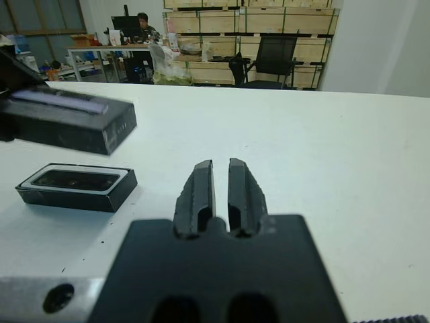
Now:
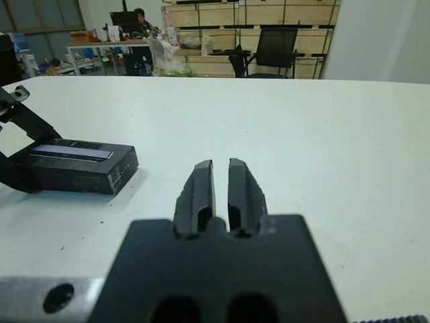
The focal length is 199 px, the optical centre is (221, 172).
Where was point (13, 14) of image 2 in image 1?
[15, 16]
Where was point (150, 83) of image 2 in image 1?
[151, 90]
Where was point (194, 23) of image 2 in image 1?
[195, 29]
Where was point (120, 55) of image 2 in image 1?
[121, 59]
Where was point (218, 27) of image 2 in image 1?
[219, 34]
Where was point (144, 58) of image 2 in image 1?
[145, 62]
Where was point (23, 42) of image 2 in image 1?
[24, 43]
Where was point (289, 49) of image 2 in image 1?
[288, 57]
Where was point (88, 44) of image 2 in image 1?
[89, 48]
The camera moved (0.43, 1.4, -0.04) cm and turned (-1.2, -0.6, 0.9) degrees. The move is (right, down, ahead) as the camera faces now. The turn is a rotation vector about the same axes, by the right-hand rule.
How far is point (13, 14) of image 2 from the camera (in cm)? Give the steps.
In image 1: (15, 16)
Lens distortion: too large to triangulate
Depth by eye ≈ 301.0 cm
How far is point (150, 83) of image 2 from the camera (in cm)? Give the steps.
In image 1: (151, 90)
Lens distortion: small
Without the rotation = (151, 90) rotated by (1.2, 0.6, -0.9) degrees = (151, 86)
Parallax in y = 86 − 83 = 3 px, too small to triangulate
Depth by eye ≈ 59.6 cm
